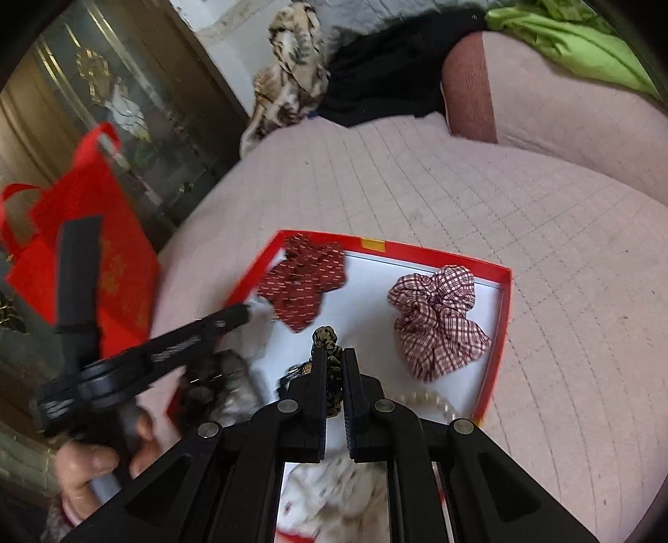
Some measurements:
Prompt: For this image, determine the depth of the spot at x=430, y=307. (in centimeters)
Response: 17.6 centimeters.

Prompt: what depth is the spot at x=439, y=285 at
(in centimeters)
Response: 18.2 centimeters.

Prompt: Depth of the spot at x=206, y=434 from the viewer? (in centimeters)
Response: 6.3 centimeters.

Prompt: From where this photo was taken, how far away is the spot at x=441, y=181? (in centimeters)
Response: 30.1 centimeters.

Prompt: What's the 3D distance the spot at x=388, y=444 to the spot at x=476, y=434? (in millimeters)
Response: 28 millimeters.

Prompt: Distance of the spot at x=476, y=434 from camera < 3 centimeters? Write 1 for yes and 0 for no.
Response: 0

